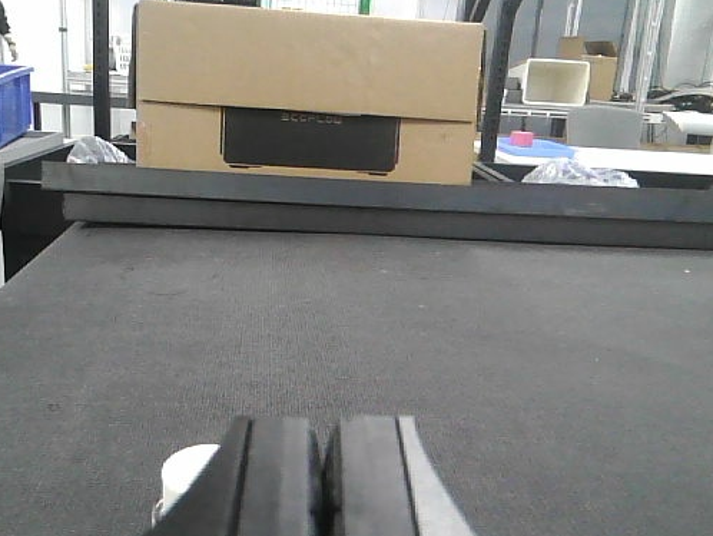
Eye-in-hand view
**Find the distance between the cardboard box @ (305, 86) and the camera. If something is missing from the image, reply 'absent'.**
I'd say 975 mm.

